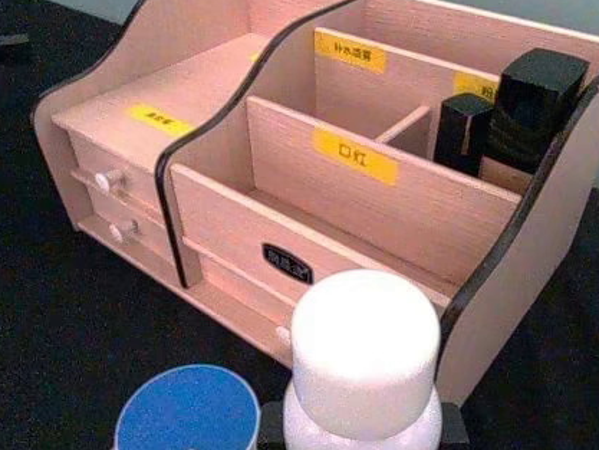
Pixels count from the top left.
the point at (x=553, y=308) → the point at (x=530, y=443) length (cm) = 9.4
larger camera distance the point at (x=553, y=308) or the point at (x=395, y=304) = point at (x=553, y=308)
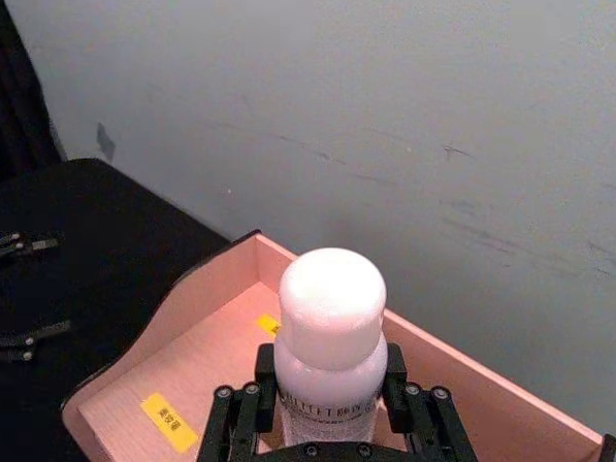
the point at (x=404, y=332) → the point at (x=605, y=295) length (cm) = 13.8
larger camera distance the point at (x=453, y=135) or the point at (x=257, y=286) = point at (x=257, y=286)
